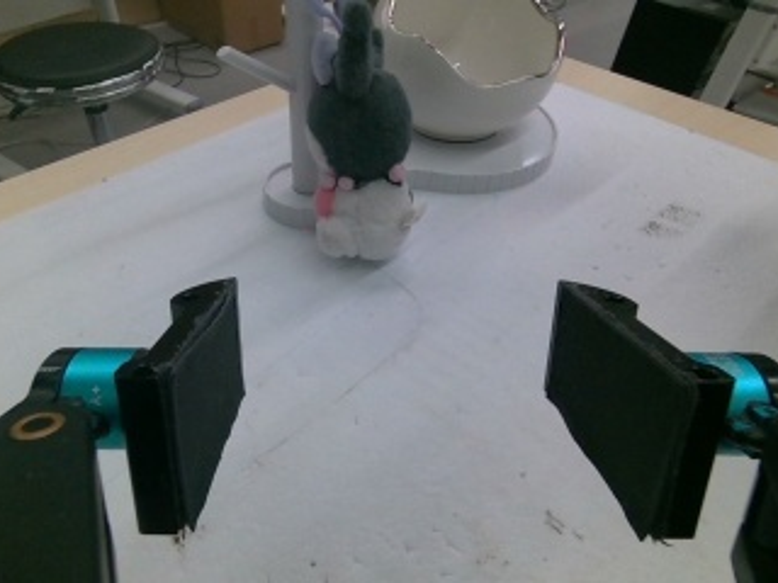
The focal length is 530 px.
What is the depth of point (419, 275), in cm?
30.6
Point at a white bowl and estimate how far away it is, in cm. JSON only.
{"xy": [472, 49], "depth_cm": 41.2}
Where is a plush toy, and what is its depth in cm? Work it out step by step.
Location: (358, 117)
Opposite edges: (311, 134), (410, 126)
Apparent size = √((410 − 311)² + (134 − 126)²) = 99 px
Actual size ≈ 5.1 cm
Distance from the camera = focal length × actual size ÷ apparent size = 530 × 5.1 ÷ 99 = 27.3 cm
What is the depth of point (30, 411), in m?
0.068
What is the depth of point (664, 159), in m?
0.409
